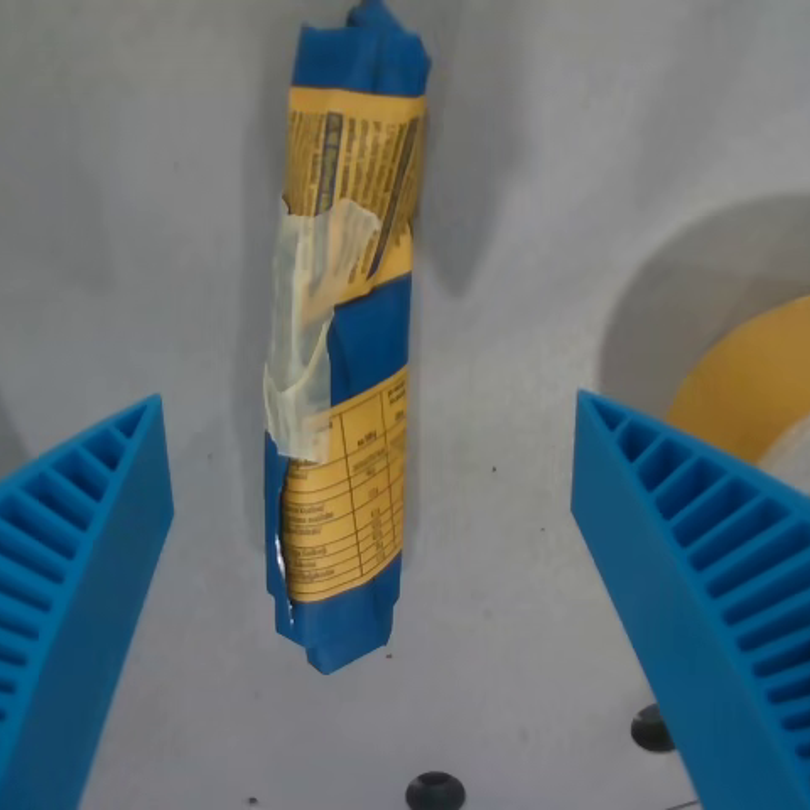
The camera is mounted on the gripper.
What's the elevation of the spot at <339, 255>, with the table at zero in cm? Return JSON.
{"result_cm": 3}

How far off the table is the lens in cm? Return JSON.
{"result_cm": 24}

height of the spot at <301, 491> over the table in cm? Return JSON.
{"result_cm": 4}

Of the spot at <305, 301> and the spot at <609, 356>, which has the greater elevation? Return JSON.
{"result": "spot at <305, 301>"}

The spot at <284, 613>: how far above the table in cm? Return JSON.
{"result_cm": 3}

